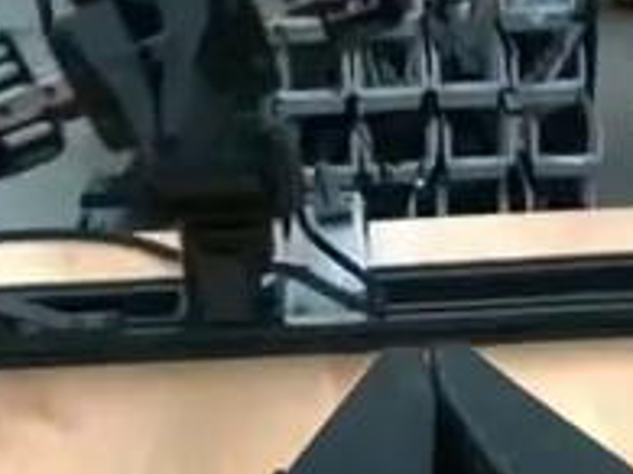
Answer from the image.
deeper object, the surface at (423,147) vs the surface at (241,34)	the surface at (423,147)
range to the surface at (439,30)	221 centimeters
the surface at (475,121) camera distance	224 centimeters
